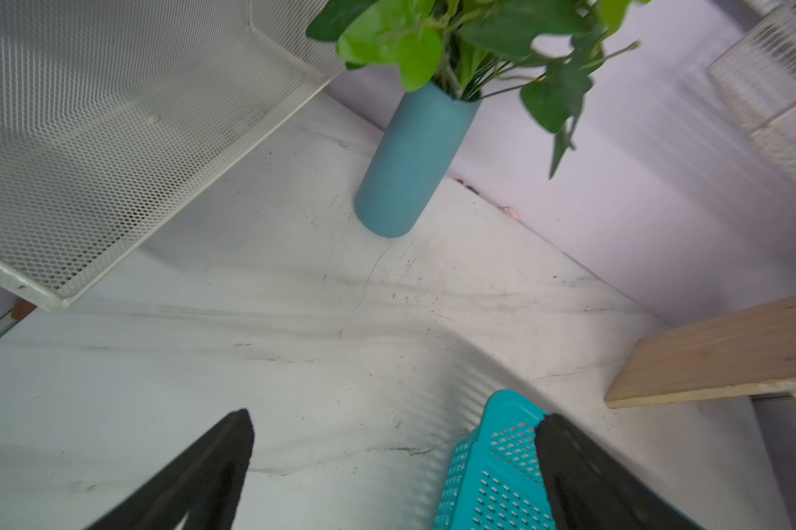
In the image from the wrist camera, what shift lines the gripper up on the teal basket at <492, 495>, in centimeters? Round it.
Right: 11 centimetres and down: 29 centimetres.
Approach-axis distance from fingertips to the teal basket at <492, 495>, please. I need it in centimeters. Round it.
13 centimetres.
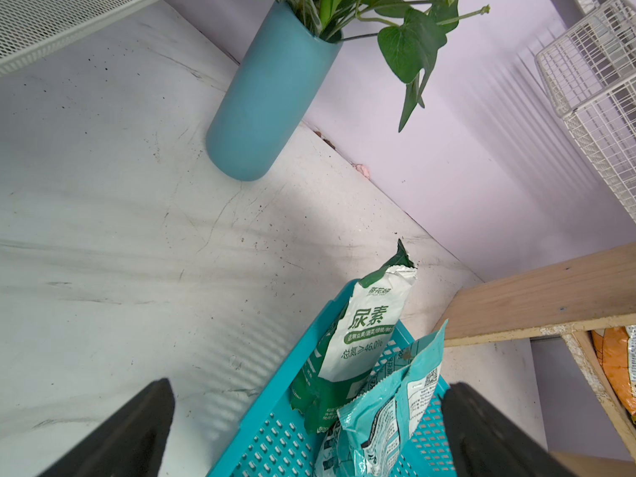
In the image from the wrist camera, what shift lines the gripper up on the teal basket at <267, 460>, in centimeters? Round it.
Left: 5 centimetres and down: 25 centimetres.
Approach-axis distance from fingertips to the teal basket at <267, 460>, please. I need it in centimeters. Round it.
11 centimetres.
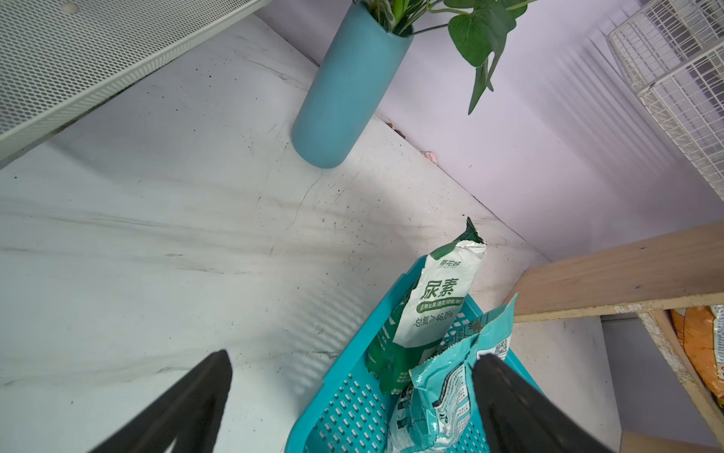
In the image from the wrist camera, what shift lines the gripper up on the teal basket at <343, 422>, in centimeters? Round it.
Left: 1 centimetre and down: 24 centimetres.
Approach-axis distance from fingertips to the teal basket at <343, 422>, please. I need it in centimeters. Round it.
11 centimetres.
